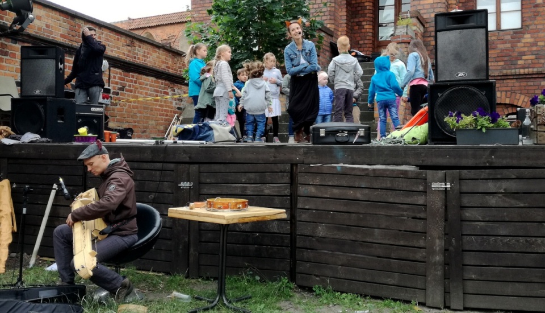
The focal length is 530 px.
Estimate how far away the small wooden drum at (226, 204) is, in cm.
482.0
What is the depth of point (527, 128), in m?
5.434
